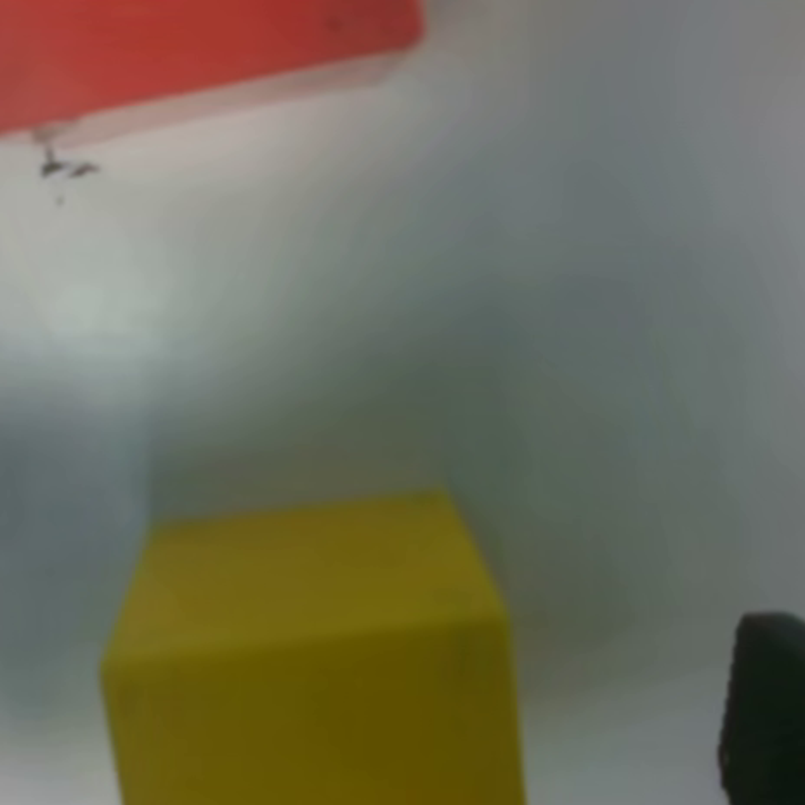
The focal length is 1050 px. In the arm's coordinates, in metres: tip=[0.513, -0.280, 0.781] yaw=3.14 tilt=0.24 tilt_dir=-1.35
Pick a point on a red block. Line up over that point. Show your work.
Red block: pixel (176, 54)
Going straight down, the gripper lands at: (320, 675)
Error right in the picture ≈ -0.013 m
Error up in the picture ≈ 0.064 m
Picture right, in the arm's axes = (cos(yaw), sin(yaw)) = (cos(3.14), sin(3.14)) = (-1.000, 0.002)
Picture up, in the arm's axes = (-sin(yaw), cos(yaw)) = (-0.002, -1.000)
Move = error right · picture right + error up · picture up = -0.013 · (-1.000, 0.002) + 0.064 · (-0.002, -1.000) = (0.013, -0.064) m
Goal = tip + move = (0.513, -0.280) + (0.013, -0.064) = (0.526, -0.344) m
Distance to move = √(0.013² + (-0.064)²) = 0.065 m
Lined up to begin with (within 0.02 m)? 0.065 ≥ 0.02, so no
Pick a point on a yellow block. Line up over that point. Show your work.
Yellow block: pixel (304, 661)
Going straight down, the gripper lands at: (320, 675)
Error right in the picture ≈ -0.002 m
Error up in the picture ≈ 0.008 m
Picture right, in the arm's axes = (cos(yaw), sin(yaw)) = (cos(3.14), sin(3.14)) = (-1.000, 0.002)
Picture up, in the arm's axes = (-sin(yaw), cos(yaw)) = (-0.002, -1.000)
Move = error right · picture right + error up · picture up = -0.002 · (-1.000, 0.002) + 0.008 · (-0.002, -1.000) = (0.002, -0.008) m
Goal = tip + move = (0.513, -0.280) + (0.002, -0.008) = (0.515, -0.288) m
Distance to move = √(0.002² + (-0.008)²) = 0.008 m
Lined up to begin with (within 0.02 m)? 0.008 < 0.02, so yes
